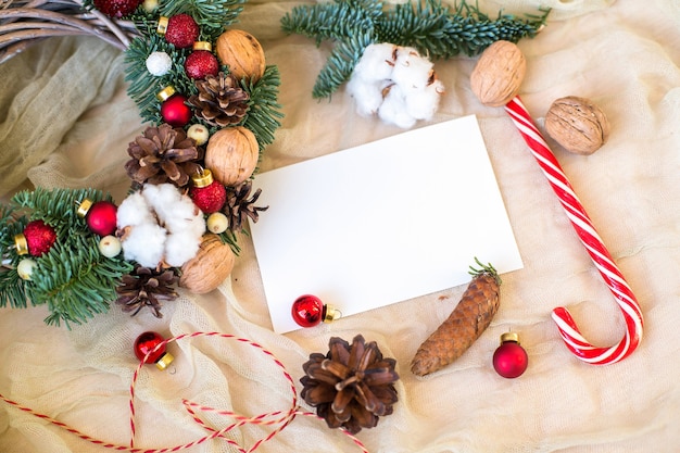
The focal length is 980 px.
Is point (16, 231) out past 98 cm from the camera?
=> No.
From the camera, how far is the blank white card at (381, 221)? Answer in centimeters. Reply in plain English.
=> Maybe 60.7 cm.
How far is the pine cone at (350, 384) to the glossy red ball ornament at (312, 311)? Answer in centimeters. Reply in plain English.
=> It comes to 5.6 cm.
